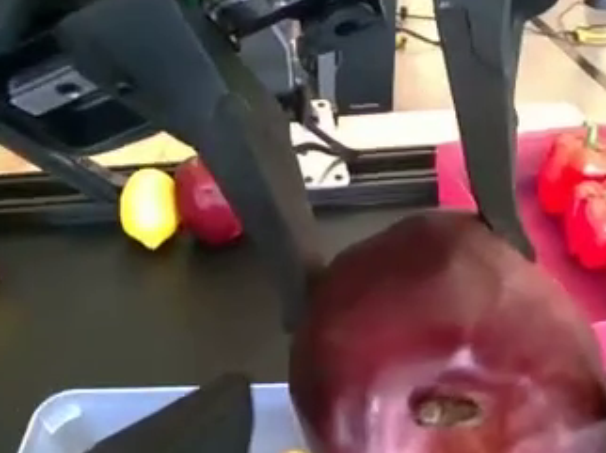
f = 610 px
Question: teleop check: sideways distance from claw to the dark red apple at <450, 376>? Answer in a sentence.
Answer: Measured sideways from the fingers, the position of the dark red apple at <450, 376> is 0.4 centimeters right.

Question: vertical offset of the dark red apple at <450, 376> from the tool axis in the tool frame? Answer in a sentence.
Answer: Looking through the wrist camera, the vertical separation between the gripper's forward line and the dark red apple at <450, 376> is 0.7 centimeters up.

